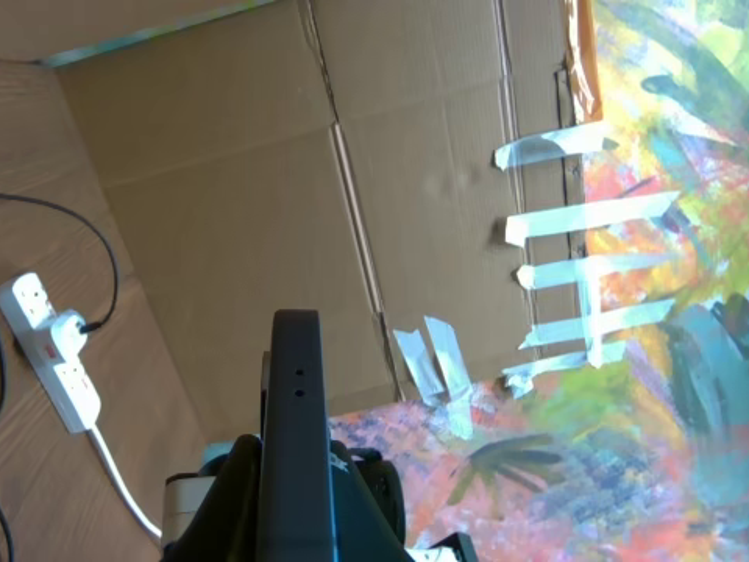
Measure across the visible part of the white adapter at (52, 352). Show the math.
Real size ≈ 6.6 cm
Opposite edges: (33, 364), (84, 335)
Size in the image = sqrt((84 - 33)^2 + (364 - 335)^2) = 59 px
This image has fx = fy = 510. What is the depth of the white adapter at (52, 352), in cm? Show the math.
Distance = focal length * real size / size in the image = 510 * 6.6 / 59 = 57.1 cm
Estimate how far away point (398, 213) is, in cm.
94.5
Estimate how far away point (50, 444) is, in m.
0.590
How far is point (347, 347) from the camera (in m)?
1.048
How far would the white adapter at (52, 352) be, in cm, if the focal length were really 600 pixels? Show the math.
Distance = focal length * real size / size in the image = 600 * 6.6 / 59 = 67.1 cm
